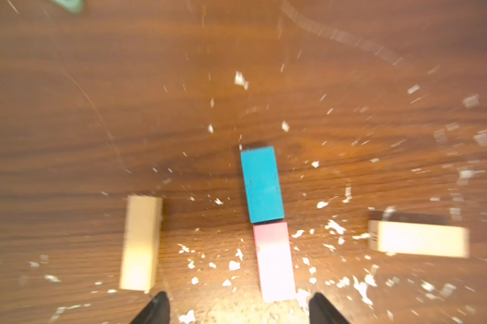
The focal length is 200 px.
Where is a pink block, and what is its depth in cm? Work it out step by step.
Pixel: (271, 234)
Edges: (257, 264), (291, 260)
Size in the image = sqrt((291 - 257)**2 + (264 - 260)**2) = 34 px
Physical size ~ 2.8 cm
Distance = focal length * physical size / size in the image = 200 * 2.8 / 34 = 16.5 cm
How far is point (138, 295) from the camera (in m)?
0.18
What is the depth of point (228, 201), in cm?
18.5
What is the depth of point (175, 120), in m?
0.19
